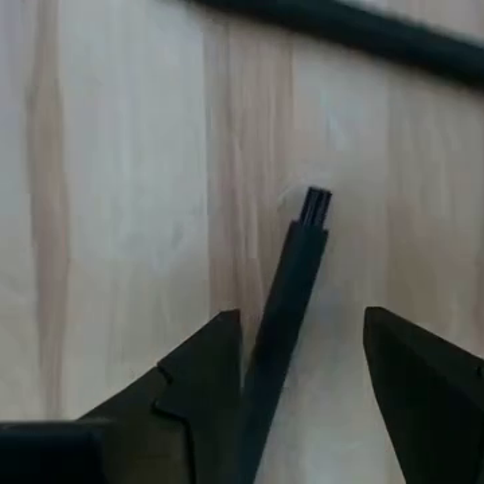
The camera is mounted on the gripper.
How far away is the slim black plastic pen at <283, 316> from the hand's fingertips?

approximately 4 millimetres

